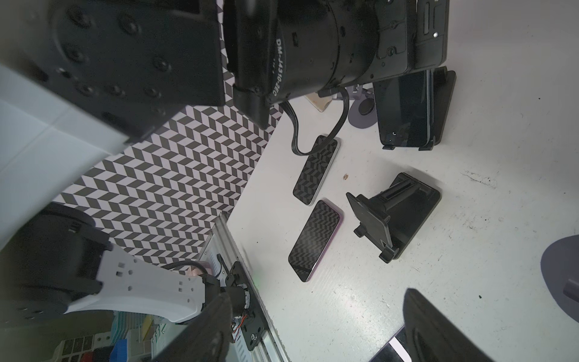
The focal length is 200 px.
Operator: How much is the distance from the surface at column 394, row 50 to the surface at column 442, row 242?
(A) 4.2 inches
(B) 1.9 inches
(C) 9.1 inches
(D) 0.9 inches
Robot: C
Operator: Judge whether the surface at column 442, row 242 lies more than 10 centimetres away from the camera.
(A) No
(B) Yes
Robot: B
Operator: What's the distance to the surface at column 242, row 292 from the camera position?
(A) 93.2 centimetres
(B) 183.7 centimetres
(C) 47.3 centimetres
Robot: C
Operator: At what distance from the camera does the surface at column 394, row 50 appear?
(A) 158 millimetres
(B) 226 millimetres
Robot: A
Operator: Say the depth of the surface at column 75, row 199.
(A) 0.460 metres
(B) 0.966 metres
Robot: A
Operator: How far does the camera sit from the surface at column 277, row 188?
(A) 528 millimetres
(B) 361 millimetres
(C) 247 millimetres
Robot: A
